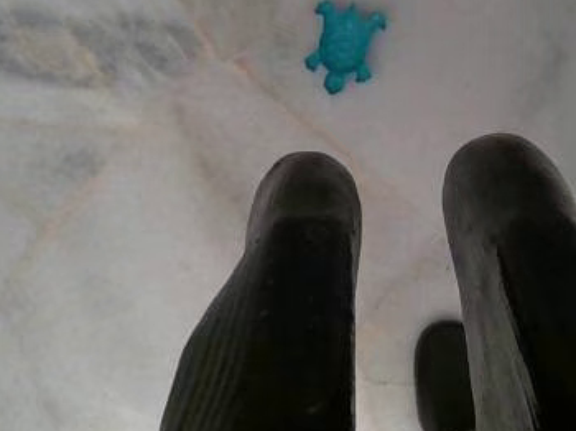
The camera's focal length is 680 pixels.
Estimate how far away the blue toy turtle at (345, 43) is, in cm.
67.3
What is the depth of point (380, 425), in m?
0.64
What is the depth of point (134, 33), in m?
0.68
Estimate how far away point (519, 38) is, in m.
0.66
